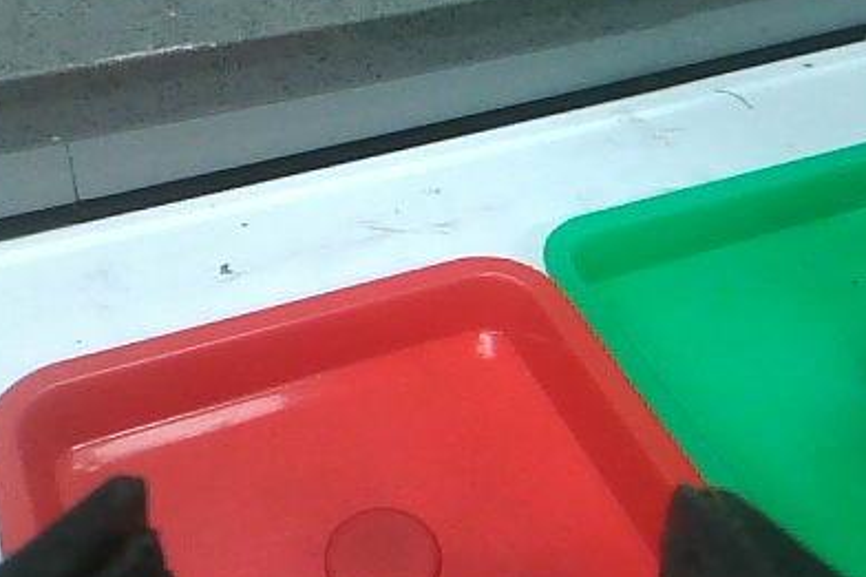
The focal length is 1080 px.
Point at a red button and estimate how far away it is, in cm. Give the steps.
Pixel: (385, 555)
Endpoints: (325, 563), (440, 563)
Span in the image = 440 - 325 = 115 px
Real span: about 3.7 cm
Distance = focal length * real span / span in the image = 1080 * 3.7 / 115 = 34.7 cm
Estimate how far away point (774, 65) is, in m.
0.71
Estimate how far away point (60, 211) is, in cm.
56.9
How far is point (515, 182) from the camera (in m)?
0.61
